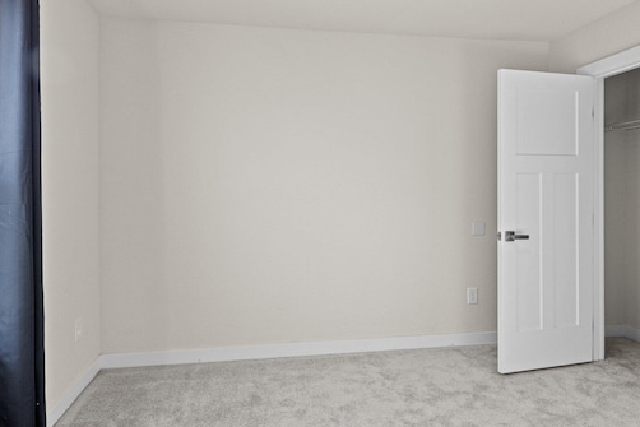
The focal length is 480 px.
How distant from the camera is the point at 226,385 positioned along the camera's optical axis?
3102 millimetres

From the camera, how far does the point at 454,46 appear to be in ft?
12.5

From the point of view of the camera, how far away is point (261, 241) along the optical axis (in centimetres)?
357

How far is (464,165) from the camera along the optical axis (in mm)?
3874

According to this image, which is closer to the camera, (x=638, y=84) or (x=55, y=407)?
(x=55, y=407)

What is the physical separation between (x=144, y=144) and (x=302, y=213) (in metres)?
1.25

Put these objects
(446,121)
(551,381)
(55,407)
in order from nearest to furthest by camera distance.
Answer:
(55,407), (551,381), (446,121)

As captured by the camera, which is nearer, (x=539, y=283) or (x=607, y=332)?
(x=539, y=283)

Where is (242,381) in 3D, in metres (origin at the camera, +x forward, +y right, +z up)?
(3.16, -0.50, -1.09)

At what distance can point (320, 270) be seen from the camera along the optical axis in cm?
367

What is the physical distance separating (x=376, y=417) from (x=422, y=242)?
1.54m

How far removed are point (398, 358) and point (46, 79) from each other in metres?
2.91

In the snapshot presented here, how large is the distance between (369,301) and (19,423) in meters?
2.41

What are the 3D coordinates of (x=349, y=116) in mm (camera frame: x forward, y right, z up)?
(3650, 230, 747)

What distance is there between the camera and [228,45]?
3.45 m

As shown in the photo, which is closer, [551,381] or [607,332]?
[551,381]

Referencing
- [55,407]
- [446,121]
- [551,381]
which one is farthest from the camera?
[446,121]

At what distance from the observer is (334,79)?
3.62m

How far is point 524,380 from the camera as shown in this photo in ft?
10.5

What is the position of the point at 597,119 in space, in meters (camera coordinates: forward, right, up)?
(3.47, 2.01, 0.69)

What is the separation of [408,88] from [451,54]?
1.54 feet

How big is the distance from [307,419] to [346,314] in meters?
1.16

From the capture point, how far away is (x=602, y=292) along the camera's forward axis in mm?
3562
